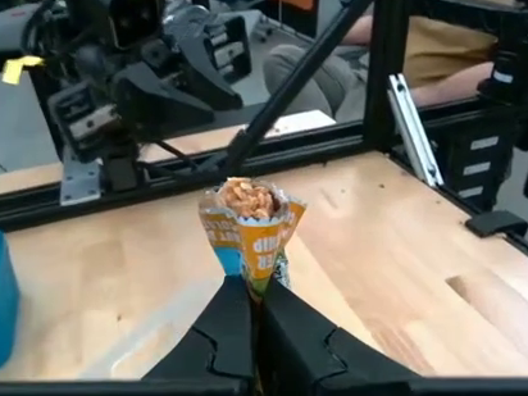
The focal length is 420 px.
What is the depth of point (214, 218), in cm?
10.4
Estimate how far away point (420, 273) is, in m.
0.386
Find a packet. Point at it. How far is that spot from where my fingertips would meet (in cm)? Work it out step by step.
Where the fingertips would meet: pixel (245, 288), depth ≈ 11.0 cm
Packet: pixel (250, 213), depth ≈ 9.7 cm
Ahead = object depth − fingertip depth = 9.7 − 11.0 = -1.3 cm
Right of the fingertips ≈ 0.0 cm
Down from the fingertips ≈ -2.0 cm
Straight-line distance = √(ahead² + right² + down²) = √((-1.3)² + 0.0² + (-2.0)²) = 2.4 cm
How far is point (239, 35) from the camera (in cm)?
36.1
